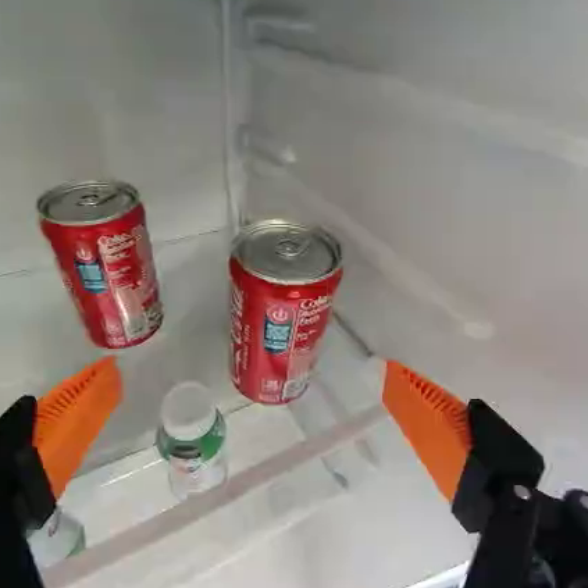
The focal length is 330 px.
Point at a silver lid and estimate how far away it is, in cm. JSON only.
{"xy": [285, 252], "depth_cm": 16.1}
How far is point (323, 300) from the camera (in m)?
0.156
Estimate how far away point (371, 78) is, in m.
0.178
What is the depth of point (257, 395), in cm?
20.4
